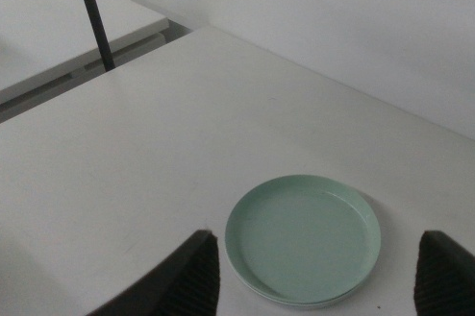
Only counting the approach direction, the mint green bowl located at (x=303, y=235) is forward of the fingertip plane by 14.6 inches.
